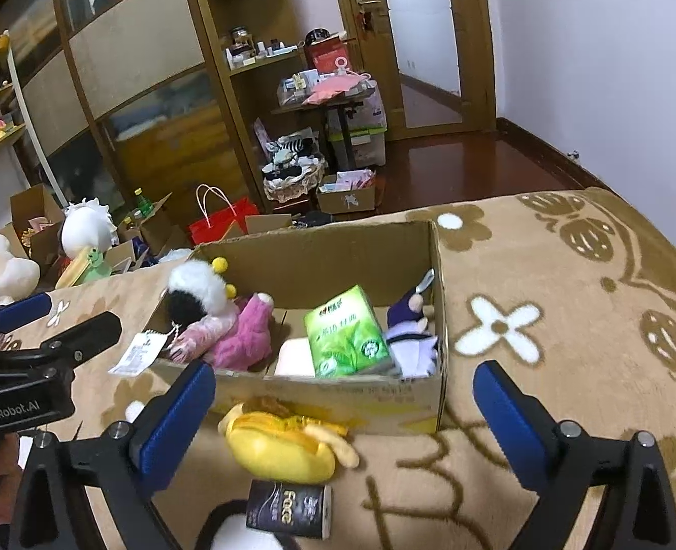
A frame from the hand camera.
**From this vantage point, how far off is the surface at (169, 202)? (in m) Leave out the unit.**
1.43

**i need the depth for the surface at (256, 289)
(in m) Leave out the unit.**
0.35

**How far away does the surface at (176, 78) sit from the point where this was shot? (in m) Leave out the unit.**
0.99

